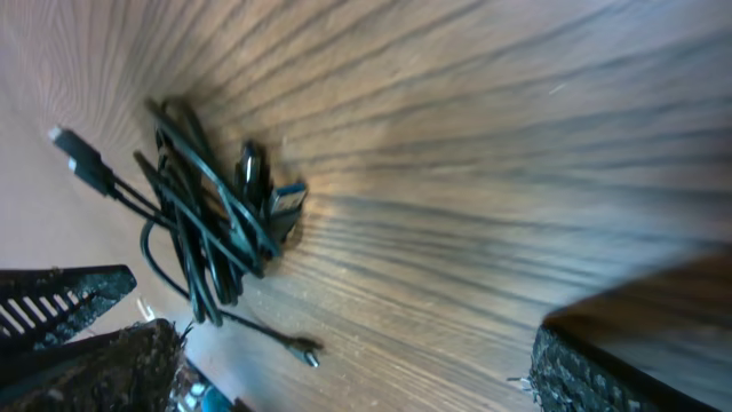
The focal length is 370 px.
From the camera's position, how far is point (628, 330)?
0.08m

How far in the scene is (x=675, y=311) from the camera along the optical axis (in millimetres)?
71

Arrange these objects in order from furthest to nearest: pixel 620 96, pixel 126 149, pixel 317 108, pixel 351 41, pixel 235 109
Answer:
pixel 126 149 > pixel 235 109 > pixel 317 108 > pixel 351 41 > pixel 620 96

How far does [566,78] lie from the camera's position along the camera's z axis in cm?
6.5

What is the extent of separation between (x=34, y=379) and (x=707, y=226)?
0.620ft

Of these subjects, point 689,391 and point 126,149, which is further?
point 126,149

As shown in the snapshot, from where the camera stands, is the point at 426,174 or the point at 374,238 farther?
the point at 374,238

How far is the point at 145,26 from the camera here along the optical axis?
16.8cm

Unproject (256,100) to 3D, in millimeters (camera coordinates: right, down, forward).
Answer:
(-39, -38, 135)

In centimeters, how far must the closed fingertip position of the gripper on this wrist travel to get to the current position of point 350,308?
6.8

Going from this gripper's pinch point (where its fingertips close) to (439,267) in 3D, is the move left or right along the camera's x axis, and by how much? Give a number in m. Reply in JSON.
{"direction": "right", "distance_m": 0.023}

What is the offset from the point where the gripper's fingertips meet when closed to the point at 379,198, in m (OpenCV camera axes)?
(0.005, -0.037, 0.019)

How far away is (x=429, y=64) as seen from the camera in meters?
0.08

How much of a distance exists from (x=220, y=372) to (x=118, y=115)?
0.41 m

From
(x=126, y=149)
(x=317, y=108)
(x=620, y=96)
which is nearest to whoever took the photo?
(x=620, y=96)

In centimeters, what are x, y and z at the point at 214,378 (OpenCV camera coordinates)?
(-24.6, 28.9, 61.1)

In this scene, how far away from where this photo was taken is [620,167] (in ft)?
0.22

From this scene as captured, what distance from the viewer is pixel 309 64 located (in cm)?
10.7

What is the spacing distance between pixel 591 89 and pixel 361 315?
0.12 metres

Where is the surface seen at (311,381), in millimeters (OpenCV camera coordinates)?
(-35, 121, 251)

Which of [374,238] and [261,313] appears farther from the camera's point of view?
[261,313]

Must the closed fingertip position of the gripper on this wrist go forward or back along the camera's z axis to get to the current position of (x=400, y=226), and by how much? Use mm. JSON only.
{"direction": "forward", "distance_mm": 19}

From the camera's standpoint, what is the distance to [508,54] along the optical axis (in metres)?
0.07

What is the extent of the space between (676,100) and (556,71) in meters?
0.02

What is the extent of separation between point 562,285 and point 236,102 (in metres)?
0.13

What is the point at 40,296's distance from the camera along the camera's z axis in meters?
0.17
